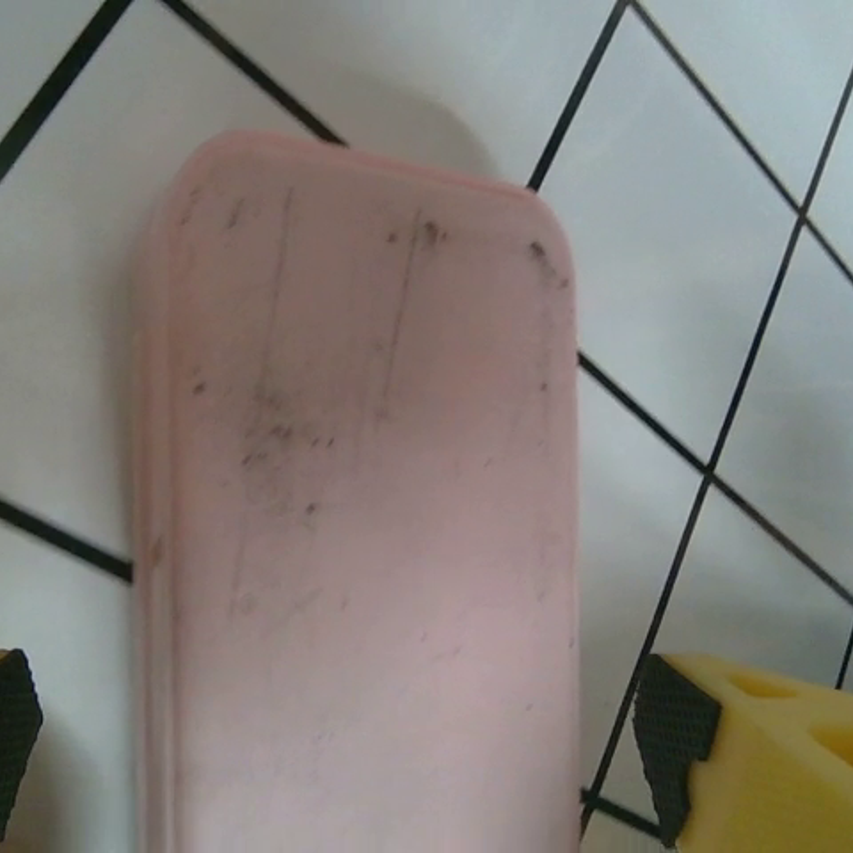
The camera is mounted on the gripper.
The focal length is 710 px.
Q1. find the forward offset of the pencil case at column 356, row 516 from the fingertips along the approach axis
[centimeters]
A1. 3.3 cm

